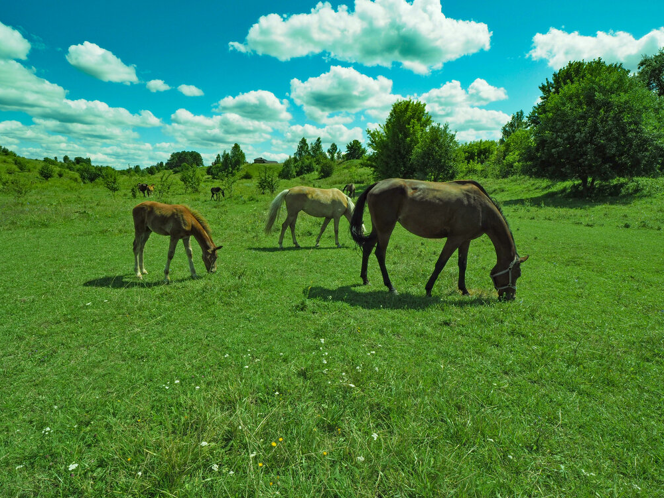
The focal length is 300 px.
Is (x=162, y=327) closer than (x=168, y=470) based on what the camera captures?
No

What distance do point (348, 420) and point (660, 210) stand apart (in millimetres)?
24338

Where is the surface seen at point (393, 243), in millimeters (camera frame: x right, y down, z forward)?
(2677, -237, 13267)

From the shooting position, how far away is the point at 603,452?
9.94 ft

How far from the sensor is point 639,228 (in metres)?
15.4

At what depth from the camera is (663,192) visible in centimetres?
2150

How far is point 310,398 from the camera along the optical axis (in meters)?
3.65

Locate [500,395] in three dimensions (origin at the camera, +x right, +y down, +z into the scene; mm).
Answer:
(2088, 1818, 3799)

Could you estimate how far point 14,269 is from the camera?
8877 mm

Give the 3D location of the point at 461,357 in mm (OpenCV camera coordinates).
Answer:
(1993, 1667, 4716)

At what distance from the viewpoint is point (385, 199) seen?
24.0ft

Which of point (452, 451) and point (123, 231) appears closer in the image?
point (452, 451)

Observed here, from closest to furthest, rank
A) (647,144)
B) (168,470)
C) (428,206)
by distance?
(168,470) → (428,206) → (647,144)

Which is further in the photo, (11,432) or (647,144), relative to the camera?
(647,144)

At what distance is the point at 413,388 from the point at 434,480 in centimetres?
125

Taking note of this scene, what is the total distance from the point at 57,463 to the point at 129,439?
578 mm

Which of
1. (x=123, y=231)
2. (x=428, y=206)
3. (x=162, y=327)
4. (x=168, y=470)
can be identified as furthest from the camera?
(x=123, y=231)

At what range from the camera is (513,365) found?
4485mm

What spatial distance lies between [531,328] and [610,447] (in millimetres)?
2710

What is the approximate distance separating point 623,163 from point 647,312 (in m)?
23.0

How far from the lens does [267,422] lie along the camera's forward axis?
3.15 metres

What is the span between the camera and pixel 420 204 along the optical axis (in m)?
7.11

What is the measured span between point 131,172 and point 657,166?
3190 inches
